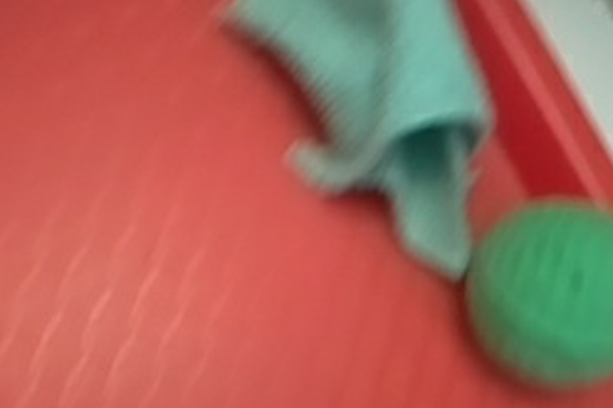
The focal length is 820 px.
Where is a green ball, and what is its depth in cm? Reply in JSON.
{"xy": [562, 280], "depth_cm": 17.1}
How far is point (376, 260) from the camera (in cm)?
19.7
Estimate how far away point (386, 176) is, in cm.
18.4
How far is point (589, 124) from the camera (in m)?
0.194
